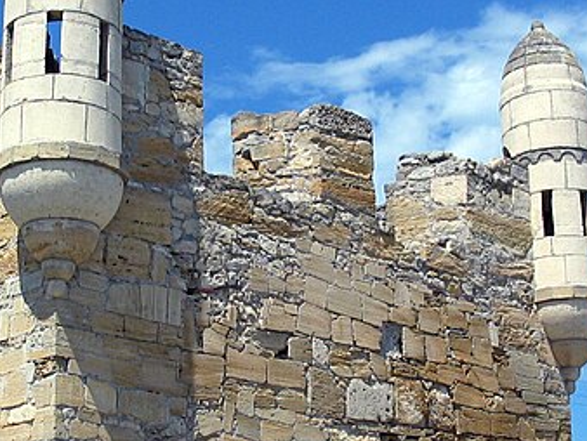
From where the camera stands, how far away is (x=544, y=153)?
1789 centimetres

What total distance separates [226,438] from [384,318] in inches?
103

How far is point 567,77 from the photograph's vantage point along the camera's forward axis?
18.1m

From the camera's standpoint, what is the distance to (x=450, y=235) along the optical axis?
56.1 feet

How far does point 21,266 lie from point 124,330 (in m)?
1.01

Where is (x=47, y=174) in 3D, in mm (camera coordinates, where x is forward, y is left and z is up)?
(12776, 1968, 369)

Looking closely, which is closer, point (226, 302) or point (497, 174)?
point (226, 302)

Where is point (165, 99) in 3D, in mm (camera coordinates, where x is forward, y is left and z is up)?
(14411, 1150, 1087)

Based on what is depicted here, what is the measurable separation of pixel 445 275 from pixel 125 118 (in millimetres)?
4280

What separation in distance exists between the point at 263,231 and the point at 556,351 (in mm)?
4474

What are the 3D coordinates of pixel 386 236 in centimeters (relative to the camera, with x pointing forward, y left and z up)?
(1617, -94, -17)

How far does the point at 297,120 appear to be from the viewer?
1592cm

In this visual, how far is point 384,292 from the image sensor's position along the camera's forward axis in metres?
15.9

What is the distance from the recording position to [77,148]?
42.1 feet

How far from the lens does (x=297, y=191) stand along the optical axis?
51.5 feet

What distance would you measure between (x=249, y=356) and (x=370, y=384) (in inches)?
64.8

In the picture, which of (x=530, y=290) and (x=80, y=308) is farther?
(x=530, y=290)

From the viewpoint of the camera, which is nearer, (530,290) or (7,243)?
(7,243)

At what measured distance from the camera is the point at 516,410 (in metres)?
17.0

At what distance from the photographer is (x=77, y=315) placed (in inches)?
512

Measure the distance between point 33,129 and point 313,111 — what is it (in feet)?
12.4
